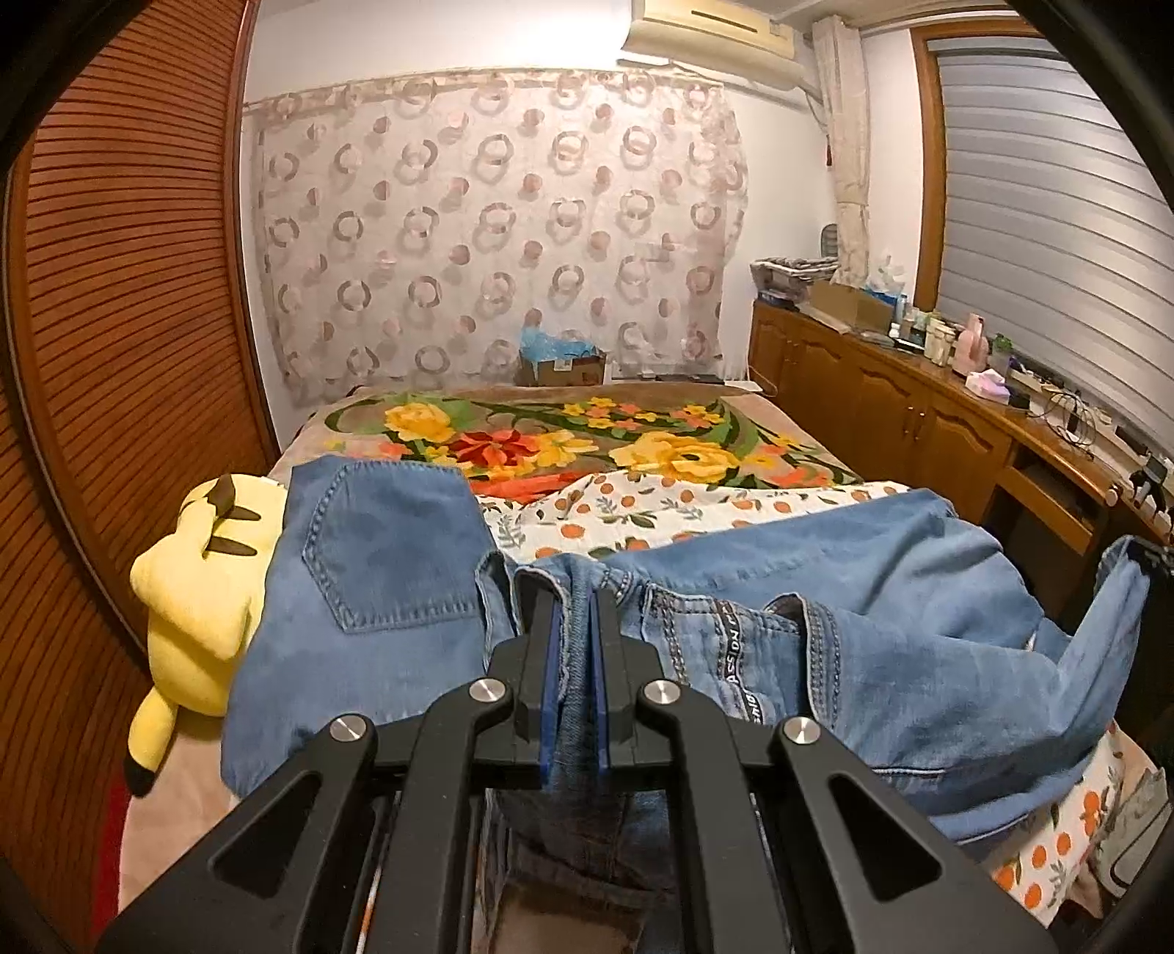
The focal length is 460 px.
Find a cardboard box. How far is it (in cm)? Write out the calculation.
Location: (577, 372)
Edge pixels: (517, 372), (603, 370)
Span in pixels = √((603 − 517)² + (372 − 370)²) = 86 px
Actual span ≈ 36.2 cm
Depth = focal length × actual span / span in pixels = 460 × 36.2 / 86 = 193.6 cm
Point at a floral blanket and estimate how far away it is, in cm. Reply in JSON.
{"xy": [519, 442], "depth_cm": 104.5}
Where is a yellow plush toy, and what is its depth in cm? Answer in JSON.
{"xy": [202, 581], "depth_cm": 39.1}
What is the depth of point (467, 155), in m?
1.434
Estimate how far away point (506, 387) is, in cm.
134.9
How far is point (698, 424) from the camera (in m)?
1.176
